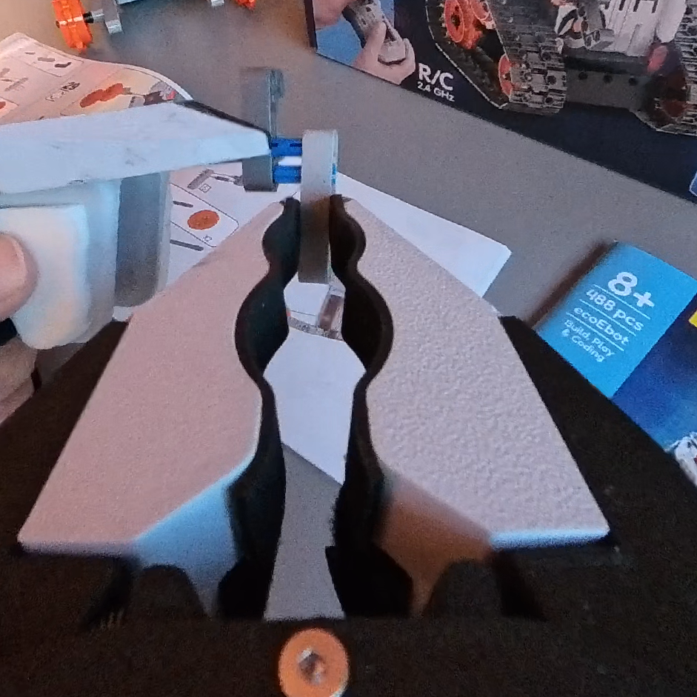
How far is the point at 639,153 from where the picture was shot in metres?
0.262

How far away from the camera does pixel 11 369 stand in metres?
0.183

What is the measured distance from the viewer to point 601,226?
0.866 ft

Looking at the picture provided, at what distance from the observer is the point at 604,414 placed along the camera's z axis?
8.2 centimetres

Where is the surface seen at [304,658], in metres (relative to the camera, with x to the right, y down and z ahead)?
(-0.004, 0.026, 0.057)

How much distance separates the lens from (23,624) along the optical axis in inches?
2.39

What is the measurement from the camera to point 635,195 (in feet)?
0.892

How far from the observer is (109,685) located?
5.4 cm

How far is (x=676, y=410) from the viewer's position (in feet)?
0.712

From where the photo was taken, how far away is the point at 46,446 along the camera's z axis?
7.6 cm
